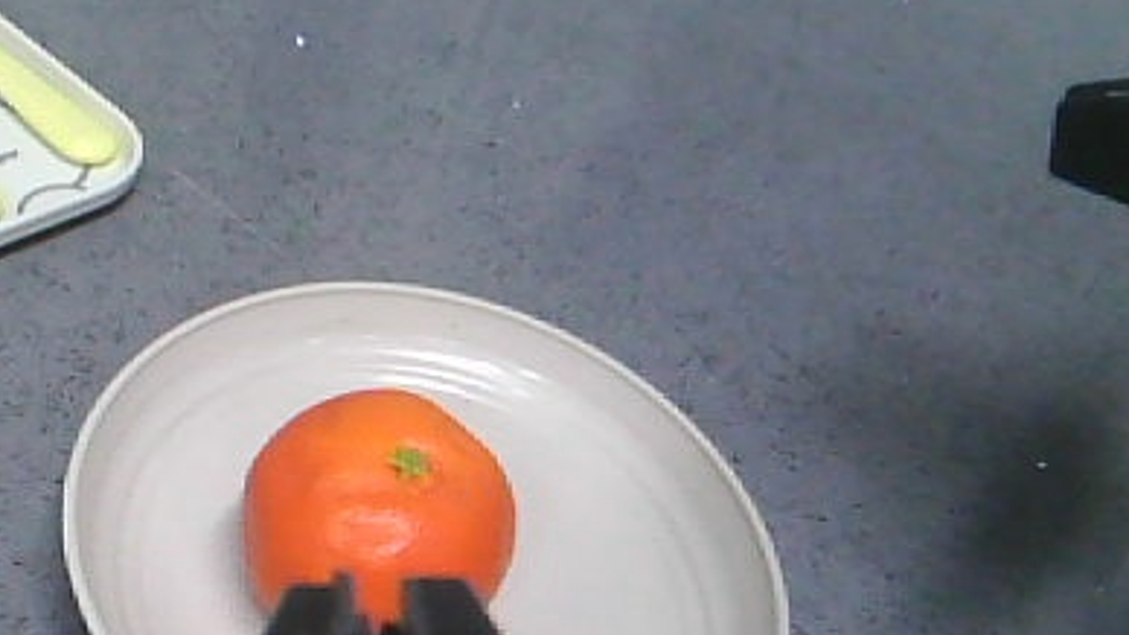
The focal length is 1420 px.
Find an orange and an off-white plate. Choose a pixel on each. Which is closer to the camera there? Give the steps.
Orange: at (376, 484), depth ~ 35.3 cm
Off-white plate: at (641, 607), depth ~ 41.1 cm
Depths: 35.3 < 41.1
Answer: orange
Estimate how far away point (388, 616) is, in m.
0.357
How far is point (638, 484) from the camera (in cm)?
44.1
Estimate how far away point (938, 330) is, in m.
0.548
